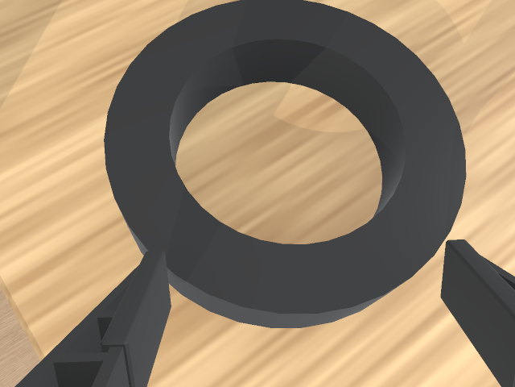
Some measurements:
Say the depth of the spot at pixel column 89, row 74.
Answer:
about 185 mm
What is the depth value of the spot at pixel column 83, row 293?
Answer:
about 150 mm
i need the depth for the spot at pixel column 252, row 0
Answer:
about 175 mm
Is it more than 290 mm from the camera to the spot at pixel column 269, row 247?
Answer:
no
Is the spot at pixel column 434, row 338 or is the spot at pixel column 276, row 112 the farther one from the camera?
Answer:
the spot at pixel column 276, row 112
